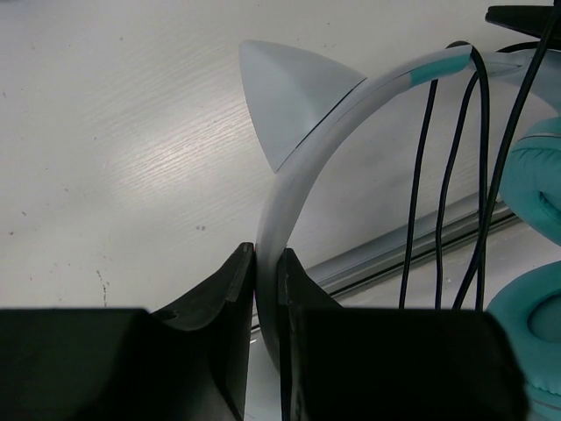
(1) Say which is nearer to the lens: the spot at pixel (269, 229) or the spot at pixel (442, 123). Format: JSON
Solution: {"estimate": "spot at pixel (269, 229)"}
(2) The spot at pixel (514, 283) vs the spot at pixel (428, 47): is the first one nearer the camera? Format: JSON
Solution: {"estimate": true}
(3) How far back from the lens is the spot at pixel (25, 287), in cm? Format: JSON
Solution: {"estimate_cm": 35.0}
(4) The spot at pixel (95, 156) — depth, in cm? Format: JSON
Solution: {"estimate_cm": 31.7}
